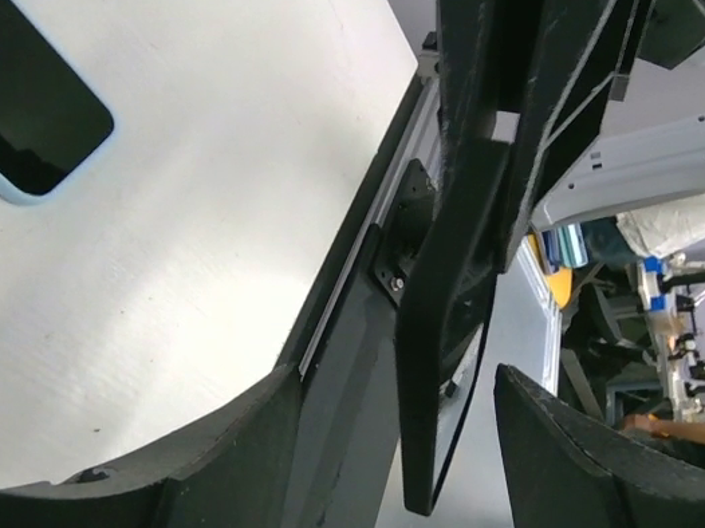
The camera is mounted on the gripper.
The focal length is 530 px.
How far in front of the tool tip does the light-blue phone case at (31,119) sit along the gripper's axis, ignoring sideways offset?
0.156m.
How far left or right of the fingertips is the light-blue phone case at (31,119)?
0.183m left.
